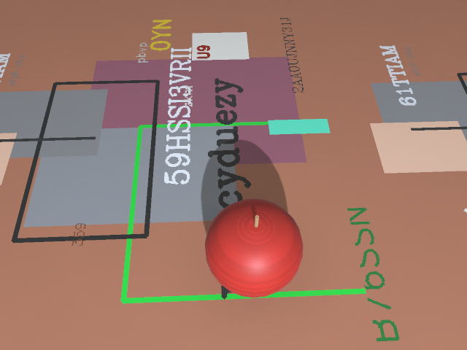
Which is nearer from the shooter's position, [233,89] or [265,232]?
[265,232]

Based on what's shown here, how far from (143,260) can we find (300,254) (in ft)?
0.370

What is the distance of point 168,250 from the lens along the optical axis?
0.320 m

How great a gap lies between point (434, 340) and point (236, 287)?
0.134 m

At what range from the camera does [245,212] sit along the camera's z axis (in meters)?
0.273

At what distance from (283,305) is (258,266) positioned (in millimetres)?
54

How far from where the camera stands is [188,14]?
0.480 metres

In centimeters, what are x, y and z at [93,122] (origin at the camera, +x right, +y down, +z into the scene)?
(-12.3, -4.6, 39.0)

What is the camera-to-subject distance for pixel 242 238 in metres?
0.263

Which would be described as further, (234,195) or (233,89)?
(233,89)

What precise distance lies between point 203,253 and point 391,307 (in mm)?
133

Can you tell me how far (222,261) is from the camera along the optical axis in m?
0.266

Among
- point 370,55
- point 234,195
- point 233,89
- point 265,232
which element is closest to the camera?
point 265,232

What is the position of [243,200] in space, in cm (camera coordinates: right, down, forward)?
(0.6, 1.7, 28.7)

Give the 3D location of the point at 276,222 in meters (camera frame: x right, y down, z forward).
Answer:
(0.026, 0.028, 0.270)

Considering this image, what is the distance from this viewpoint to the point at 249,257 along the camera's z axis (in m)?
0.260

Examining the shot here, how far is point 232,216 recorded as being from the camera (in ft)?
0.898

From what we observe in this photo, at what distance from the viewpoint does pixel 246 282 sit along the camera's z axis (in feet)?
0.866

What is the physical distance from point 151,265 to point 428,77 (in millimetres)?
312

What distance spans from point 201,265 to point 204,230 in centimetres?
2.8

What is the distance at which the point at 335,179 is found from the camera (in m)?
0.358

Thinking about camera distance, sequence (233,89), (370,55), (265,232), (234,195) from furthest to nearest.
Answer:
(370,55) > (233,89) > (234,195) > (265,232)

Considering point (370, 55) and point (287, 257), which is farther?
point (370, 55)
